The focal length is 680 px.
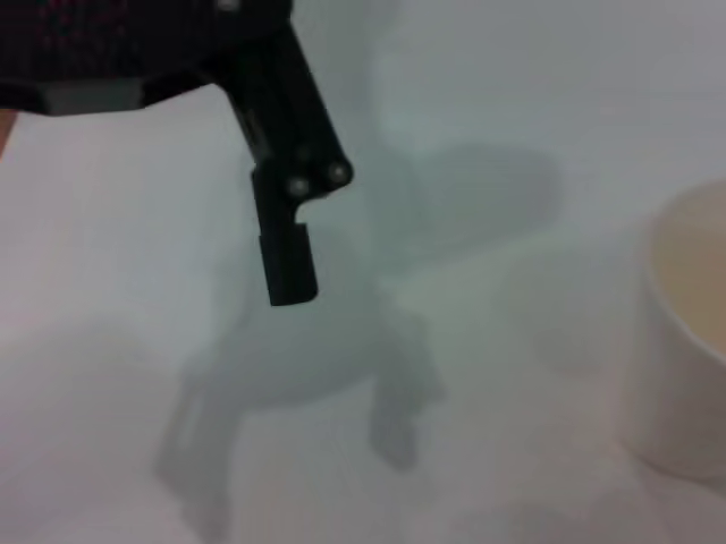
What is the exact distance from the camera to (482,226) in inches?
12.58

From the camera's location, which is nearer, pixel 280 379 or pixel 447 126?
pixel 280 379

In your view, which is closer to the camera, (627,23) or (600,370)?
(600,370)

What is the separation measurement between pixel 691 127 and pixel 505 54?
10.6 cm

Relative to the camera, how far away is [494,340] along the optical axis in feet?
0.934

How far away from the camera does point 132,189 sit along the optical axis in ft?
1.089

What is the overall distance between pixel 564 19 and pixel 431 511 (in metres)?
0.300

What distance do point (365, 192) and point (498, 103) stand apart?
9.4cm

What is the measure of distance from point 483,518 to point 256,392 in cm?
9.7

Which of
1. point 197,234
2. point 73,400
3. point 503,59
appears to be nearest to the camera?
point 73,400

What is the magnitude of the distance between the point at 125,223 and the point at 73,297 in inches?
1.70

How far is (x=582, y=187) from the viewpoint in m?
0.333

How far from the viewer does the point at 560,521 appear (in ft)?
0.797

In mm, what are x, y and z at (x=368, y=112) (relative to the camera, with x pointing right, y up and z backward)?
(-1, 85, -363)

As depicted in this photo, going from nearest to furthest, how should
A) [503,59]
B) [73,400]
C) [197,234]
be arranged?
1. [73,400]
2. [197,234]
3. [503,59]

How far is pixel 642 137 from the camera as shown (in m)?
0.352

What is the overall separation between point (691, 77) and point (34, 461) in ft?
1.207

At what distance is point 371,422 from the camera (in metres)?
0.264

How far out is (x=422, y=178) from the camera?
13.26 inches

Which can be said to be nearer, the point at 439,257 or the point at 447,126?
the point at 439,257

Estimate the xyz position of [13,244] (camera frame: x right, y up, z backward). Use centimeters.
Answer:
(-16.2, 1.3, -31.3)

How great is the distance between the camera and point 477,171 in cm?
33.9

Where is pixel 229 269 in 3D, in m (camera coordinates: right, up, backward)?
(-0.063, 0.002, -0.305)
